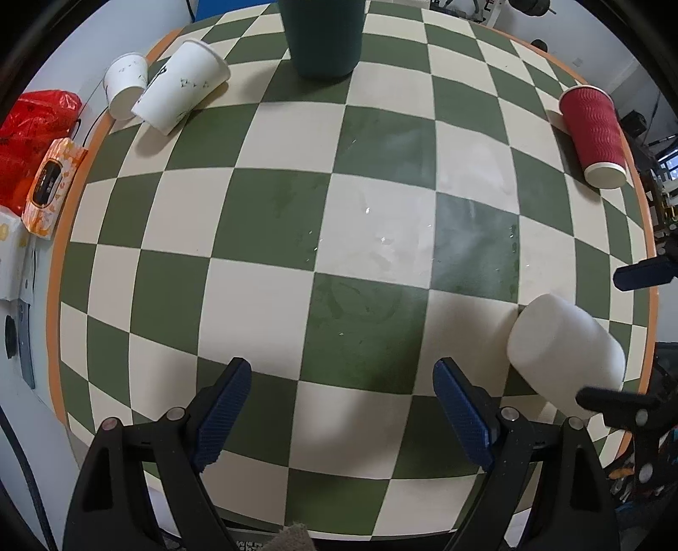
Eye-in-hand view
Q: Depth to the spot at (346,452), please. Use cm. Reply in plain English.
A: The spot at (346,452) appears at a camera distance of 16.0 cm.
Q: The spot at (232,99) — depth? Use cm. Reply in plain English.
A: The distance from the camera to the spot at (232,99) is 18.5 cm.
Q: Find the real distance, not the image one, between the spot at (358,171) and the spot at (346,452). Use cm. Reply in plain English.
A: From the spot at (358,171) to the spot at (346,452) it is 20.4 cm.
Q: Estimate the camera's range to the spot at (547,269). Use cm. Reply in plain English.
A: From the lens, the spot at (547,269) is about 17.0 cm away.
Q: Camera distance of the spot at (367,343)? Use cm. Reply in plain English.
A: From the viewpoint of this photo, the spot at (367,343) is 16.7 cm away.
Q: What's the 3D distance the spot at (232,99) to the spot at (485,309)? Use cm. Reply in plain English.
A: distance from the spot at (232,99) to the spot at (485,309) is roughly 28.8 cm
Q: How much distance separates the camera from the spot at (448,409)? Use cm. Reply in plain English.
A: The picture puts the spot at (448,409) at a depth of 9.3 cm.
Q: depth of the spot at (485,309)
Use cm. Reply in plain English.
A: The estimated depth of the spot at (485,309) from the camera is 16.8 cm.
